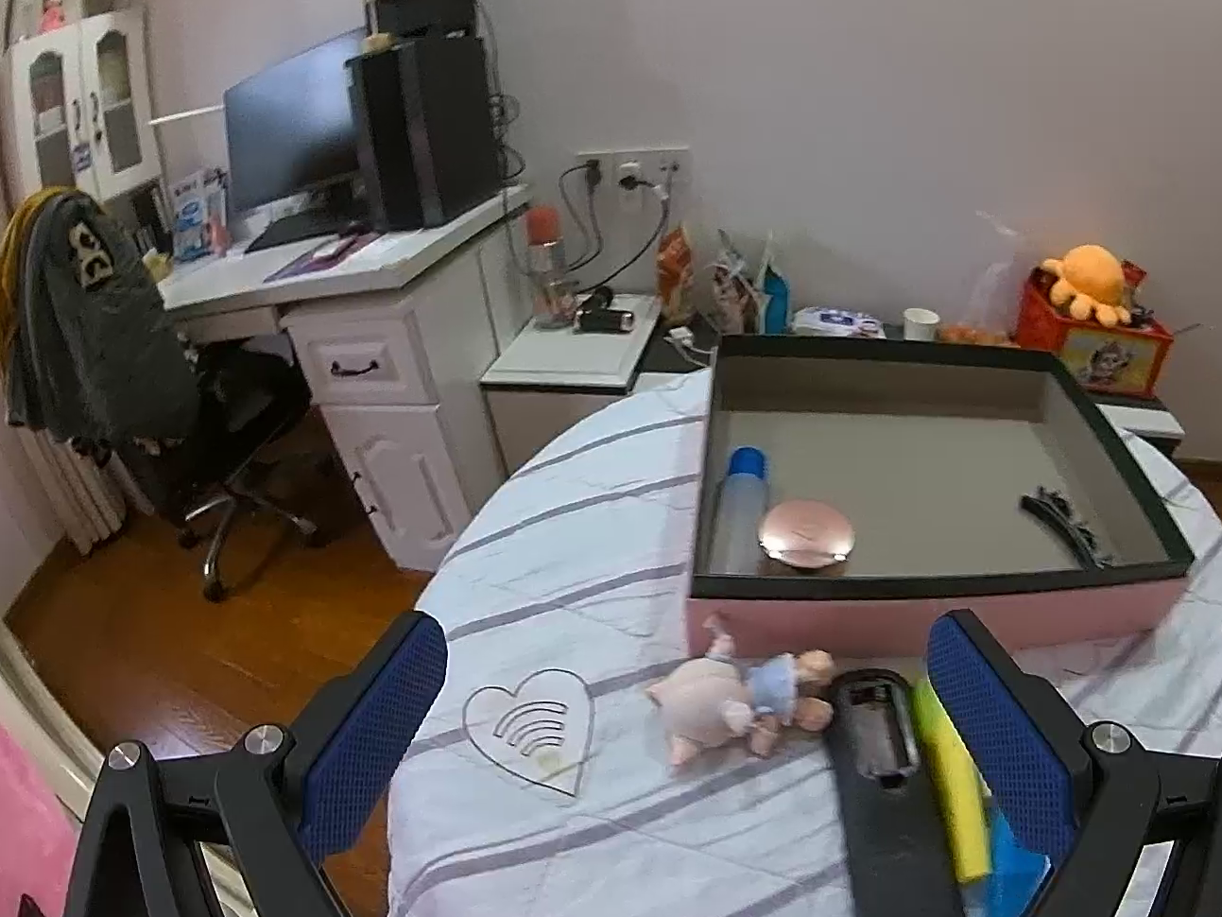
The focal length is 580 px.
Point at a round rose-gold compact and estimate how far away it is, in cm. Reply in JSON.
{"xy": [805, 534], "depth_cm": 26.9}
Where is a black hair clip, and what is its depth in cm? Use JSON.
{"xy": [1065, 529], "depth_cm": 31.1}
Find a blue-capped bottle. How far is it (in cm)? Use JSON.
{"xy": [744, 501], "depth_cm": 33.3}
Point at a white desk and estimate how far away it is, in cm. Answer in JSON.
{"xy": [347, 317], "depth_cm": 84.7}
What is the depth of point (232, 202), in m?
1.14
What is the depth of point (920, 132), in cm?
101.0
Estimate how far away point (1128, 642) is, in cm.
24.9
